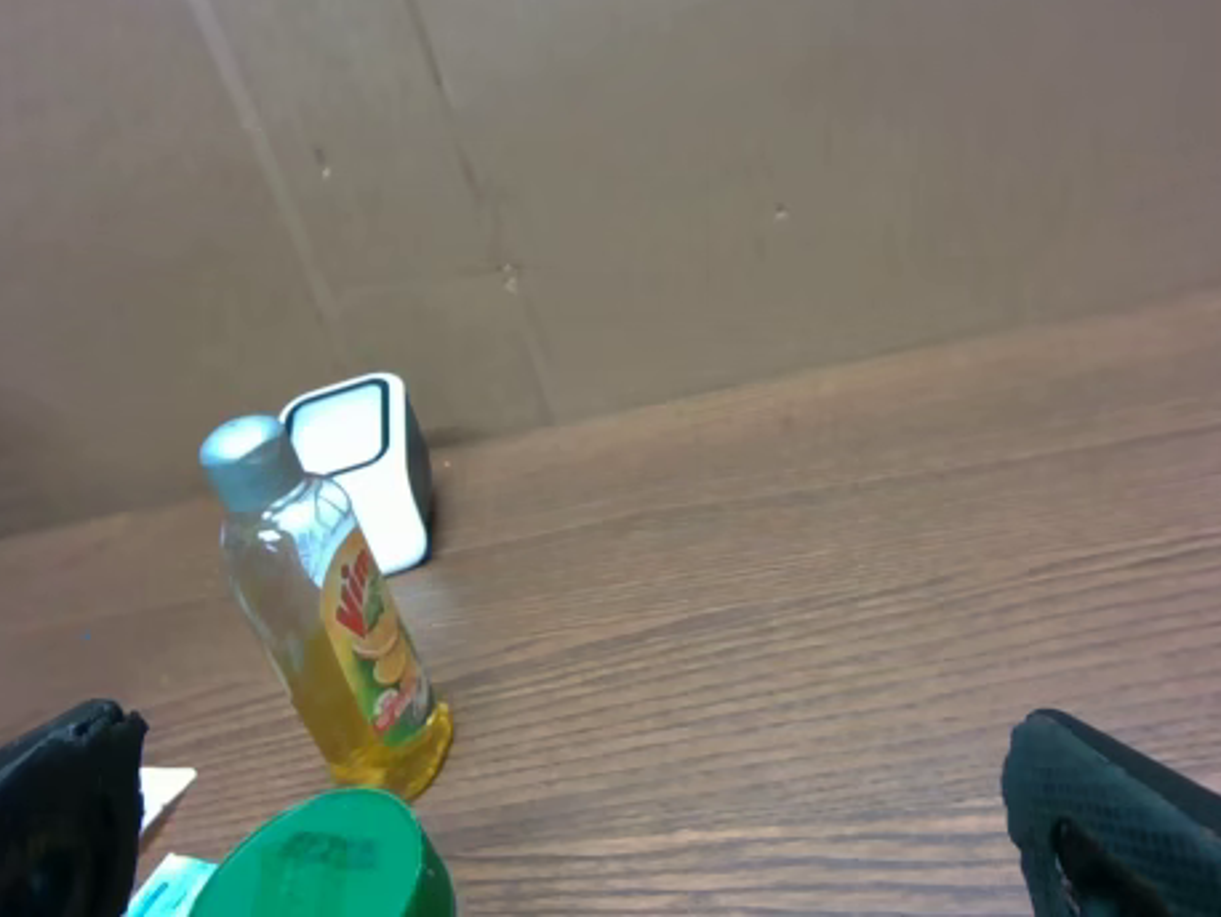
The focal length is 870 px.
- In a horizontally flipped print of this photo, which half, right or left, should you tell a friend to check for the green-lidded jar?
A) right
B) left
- A) right
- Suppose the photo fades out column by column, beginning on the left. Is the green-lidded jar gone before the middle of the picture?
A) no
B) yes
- B) yes
